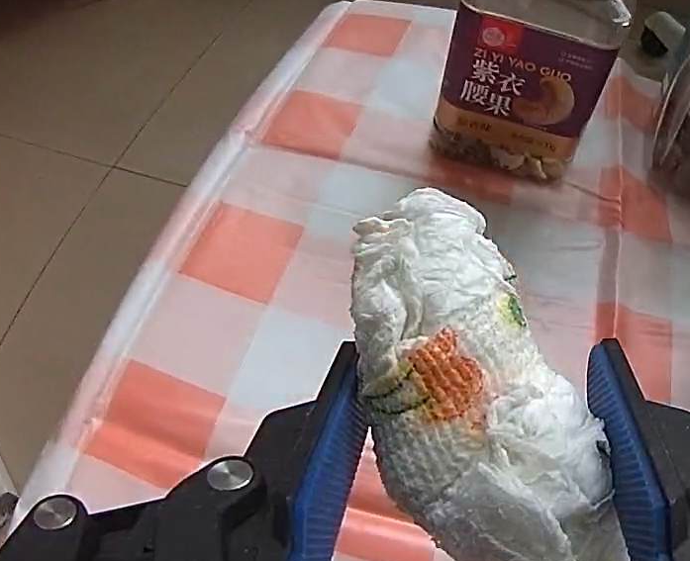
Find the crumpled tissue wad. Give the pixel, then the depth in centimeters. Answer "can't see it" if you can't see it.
(483, 406), 10 centimetres
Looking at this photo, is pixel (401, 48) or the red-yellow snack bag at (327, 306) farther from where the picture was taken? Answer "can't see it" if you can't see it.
can't see it
